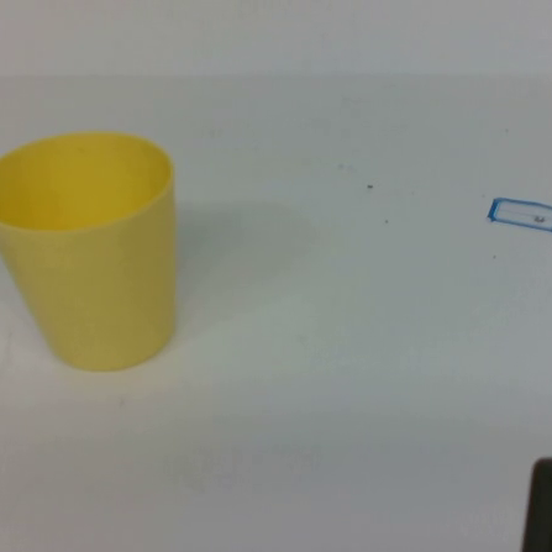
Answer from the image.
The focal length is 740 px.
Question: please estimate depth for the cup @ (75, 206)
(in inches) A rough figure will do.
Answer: Approximately 13 inches.

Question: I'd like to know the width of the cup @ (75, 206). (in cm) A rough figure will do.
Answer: Roughly 7 centimeters.

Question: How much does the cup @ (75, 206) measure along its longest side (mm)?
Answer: My estimate is 102 millimeters.

